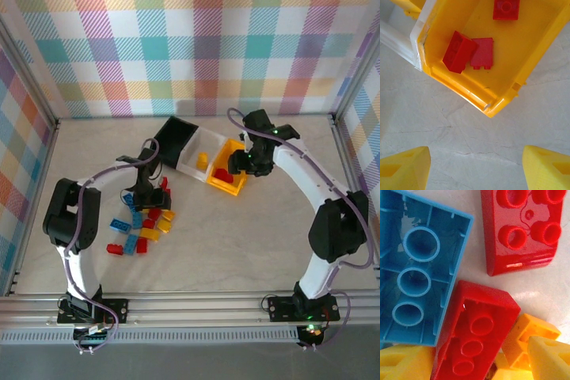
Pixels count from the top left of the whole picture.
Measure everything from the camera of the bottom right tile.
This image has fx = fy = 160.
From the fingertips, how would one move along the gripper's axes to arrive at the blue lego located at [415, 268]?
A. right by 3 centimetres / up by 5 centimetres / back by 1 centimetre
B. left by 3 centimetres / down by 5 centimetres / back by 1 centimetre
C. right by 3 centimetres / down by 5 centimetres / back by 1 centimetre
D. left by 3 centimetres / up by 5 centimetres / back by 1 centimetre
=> D.
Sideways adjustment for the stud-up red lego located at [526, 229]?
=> Right by 2 centimetres
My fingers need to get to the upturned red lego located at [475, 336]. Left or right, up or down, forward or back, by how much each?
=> Left by 0 centimetres / up by 1 centimetre / back by 0 centimetres
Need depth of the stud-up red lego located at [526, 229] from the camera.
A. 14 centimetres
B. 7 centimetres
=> B.
